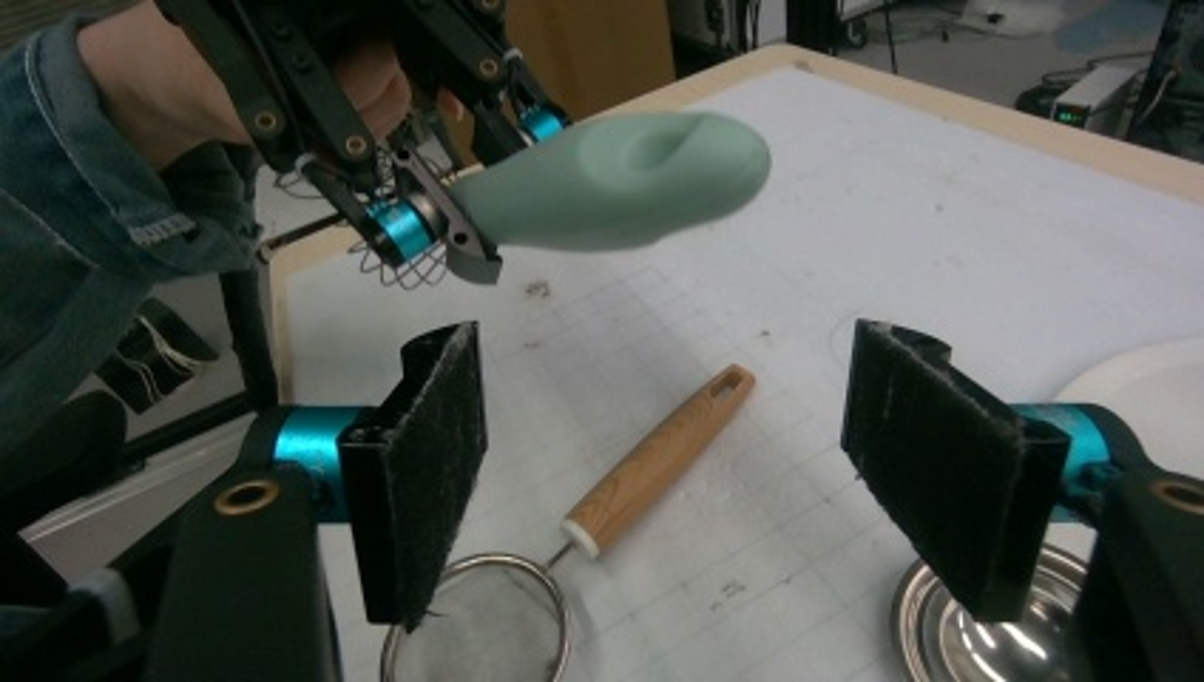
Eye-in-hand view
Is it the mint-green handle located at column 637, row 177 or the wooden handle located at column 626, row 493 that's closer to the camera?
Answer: The mint-green handle is nearer.
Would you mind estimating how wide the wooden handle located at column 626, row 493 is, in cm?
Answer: Looks like 2 cm.
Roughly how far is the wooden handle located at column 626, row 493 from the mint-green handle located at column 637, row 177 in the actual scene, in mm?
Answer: Roughly 182 mm in a straight line.
